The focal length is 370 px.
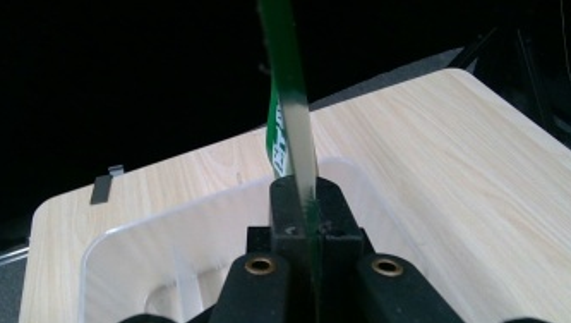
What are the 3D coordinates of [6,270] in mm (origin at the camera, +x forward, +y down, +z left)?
(1142, 355, 912)

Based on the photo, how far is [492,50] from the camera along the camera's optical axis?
4.364ft

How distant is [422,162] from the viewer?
43.7 centimetres

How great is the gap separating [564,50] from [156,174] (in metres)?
1.32

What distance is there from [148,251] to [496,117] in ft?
1.42

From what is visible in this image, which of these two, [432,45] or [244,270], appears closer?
[244,270]

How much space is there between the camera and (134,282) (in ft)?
1.09

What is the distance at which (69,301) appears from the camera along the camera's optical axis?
35.6 centimetres

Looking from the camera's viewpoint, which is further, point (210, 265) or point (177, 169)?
point (177, 169)

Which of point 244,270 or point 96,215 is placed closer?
point 244,270

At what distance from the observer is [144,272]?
33.5 centimetres

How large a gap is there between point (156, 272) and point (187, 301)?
4.0cm

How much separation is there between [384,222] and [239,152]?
235 mm

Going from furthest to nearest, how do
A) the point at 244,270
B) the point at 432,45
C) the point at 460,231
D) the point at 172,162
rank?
the point at 432,45 > the point at 172,162 > the point at 460,231 > the point at 244,270

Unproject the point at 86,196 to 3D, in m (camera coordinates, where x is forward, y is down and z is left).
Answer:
(0.449, 0.044, 0.249)

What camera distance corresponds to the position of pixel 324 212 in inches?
3.39

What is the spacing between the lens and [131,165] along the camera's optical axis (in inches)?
42.82

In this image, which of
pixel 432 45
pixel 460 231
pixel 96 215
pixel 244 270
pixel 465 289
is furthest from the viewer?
pixel 432 45

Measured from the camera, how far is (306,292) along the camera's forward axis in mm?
77

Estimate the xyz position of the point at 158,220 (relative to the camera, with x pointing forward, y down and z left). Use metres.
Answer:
(0.304, 0.049, 0.106)

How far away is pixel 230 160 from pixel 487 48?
1205mm

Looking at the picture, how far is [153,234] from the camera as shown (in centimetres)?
31.2

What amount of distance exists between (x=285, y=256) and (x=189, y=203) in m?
0.25
